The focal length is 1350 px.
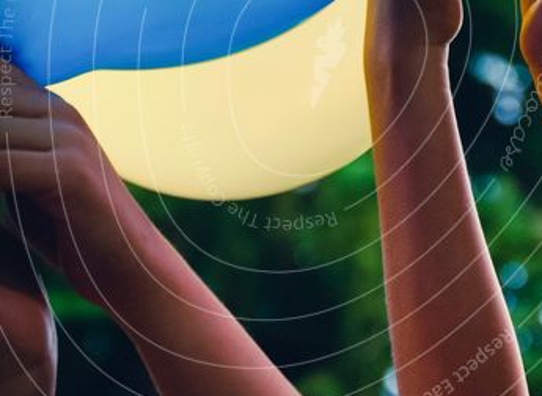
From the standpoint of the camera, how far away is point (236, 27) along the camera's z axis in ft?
3.02

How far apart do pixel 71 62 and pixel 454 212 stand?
0.96 ft

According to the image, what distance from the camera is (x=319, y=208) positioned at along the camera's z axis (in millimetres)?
1723

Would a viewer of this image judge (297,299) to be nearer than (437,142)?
No

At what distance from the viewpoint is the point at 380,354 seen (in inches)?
73.9

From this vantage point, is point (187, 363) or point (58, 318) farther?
point (58, 318)

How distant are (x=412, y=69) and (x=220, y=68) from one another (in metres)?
0.14

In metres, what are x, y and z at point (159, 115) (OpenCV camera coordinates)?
(-0.08, -0.06, 1.02)

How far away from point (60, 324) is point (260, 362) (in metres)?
0.81

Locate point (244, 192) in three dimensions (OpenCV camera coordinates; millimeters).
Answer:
(-21, -5, 1084)

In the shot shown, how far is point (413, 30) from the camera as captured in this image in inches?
40.0

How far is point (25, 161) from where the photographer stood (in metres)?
0.89

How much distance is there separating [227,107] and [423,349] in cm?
23

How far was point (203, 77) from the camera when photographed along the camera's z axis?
1008 mm

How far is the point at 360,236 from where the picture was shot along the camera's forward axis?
1815 mm

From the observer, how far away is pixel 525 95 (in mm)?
1481

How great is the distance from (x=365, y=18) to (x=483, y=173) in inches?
34.8

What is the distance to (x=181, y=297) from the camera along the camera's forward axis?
0.94 m

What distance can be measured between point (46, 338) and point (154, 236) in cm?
10

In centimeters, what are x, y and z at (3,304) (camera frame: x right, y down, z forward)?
(-18, 7, 94)

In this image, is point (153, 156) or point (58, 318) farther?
point (58, 318)
